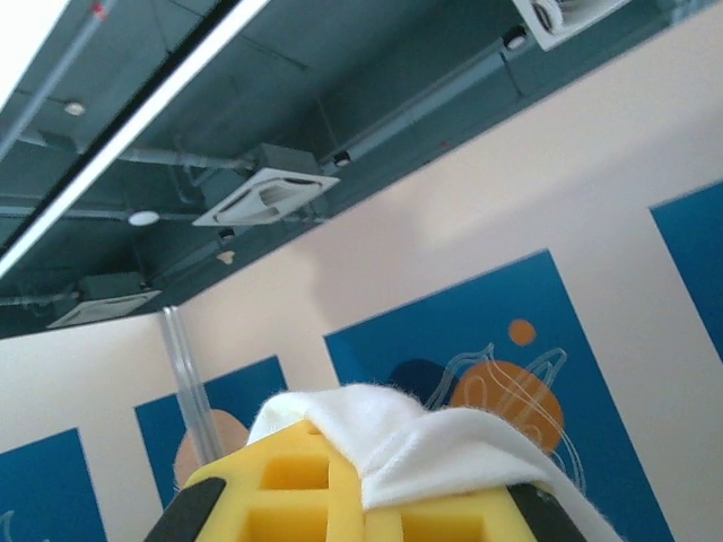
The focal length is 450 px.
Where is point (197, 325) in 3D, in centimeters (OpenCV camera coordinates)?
(-36.7, 12.4, 100.2)

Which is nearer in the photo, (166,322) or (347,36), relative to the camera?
(166,322)

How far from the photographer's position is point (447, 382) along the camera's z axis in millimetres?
686

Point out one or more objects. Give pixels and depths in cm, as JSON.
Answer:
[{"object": "t-shirt", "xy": [429, 446], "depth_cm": 7.3}]

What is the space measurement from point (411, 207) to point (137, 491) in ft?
2.453

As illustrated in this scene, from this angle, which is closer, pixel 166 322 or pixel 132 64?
pixel 166 322

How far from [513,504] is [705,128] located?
2.007 feet

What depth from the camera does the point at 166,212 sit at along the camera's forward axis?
366.2cm

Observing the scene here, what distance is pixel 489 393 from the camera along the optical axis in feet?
2.140

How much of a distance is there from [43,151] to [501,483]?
3.633 m

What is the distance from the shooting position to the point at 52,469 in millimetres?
758

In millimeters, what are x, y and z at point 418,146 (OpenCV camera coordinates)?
(520, -1096, 3893)

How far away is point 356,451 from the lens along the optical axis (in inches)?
2.82

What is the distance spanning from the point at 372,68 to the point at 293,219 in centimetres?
150.9

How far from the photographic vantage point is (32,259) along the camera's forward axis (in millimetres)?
4183

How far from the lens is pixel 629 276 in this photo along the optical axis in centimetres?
54.8

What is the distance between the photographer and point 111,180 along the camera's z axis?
11.116 ft

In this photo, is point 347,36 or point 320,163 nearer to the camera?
point 347,36
